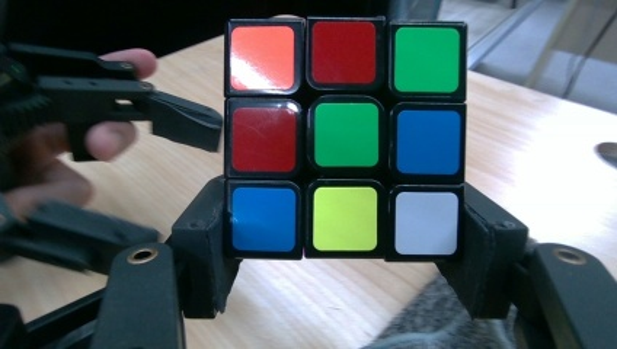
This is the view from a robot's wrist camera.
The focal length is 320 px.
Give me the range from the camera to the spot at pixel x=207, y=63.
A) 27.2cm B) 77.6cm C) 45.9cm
C
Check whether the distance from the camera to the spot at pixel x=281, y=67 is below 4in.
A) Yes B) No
A
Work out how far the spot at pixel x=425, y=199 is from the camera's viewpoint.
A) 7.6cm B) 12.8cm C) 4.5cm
A
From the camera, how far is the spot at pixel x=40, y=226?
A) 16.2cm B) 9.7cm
B
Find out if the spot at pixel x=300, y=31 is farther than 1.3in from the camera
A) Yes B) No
A
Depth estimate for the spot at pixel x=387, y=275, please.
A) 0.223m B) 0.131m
A
